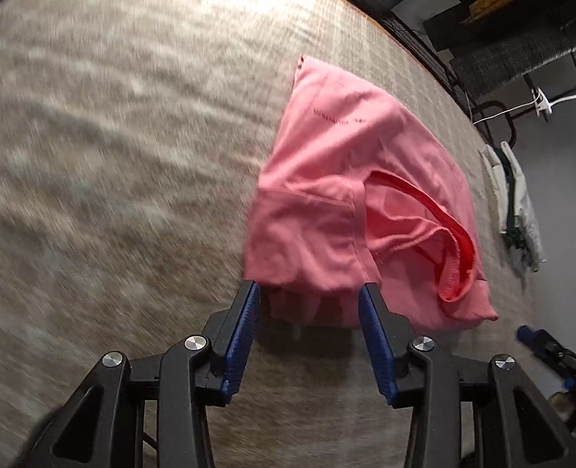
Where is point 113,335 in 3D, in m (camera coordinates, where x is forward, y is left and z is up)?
(0.109, 0.081, -0.048)

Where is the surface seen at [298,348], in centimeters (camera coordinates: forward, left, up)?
(15.8, -0.5, -6.7)

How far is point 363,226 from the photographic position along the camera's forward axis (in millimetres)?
169

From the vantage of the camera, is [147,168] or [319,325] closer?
[147,168]

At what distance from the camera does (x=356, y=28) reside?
0.319 meters

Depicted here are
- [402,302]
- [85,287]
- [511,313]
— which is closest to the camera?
[85,287]

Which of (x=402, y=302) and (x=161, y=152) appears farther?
(x=402, y=302)

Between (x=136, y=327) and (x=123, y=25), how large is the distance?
0.677 ft

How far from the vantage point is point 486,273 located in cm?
33.6

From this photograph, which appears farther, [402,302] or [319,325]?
[402,302]

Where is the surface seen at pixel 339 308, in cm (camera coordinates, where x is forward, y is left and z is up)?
(16.1, -3.0, -4.3)

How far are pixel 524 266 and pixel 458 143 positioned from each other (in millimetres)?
347

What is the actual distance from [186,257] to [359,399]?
147 mm

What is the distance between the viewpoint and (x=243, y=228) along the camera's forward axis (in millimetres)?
157

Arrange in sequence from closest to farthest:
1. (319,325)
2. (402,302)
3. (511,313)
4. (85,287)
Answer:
(85,287)
(319,325)
(402,302)
(511,313)

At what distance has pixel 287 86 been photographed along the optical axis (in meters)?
0.205

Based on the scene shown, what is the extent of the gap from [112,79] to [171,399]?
0.579 ft

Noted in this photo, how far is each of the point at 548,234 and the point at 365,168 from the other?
1396mm

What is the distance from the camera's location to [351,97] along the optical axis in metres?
0.213

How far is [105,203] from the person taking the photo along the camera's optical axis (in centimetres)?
12.2

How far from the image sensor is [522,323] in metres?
0.433

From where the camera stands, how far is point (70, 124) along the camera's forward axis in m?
0.117

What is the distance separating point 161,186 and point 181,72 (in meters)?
0.084
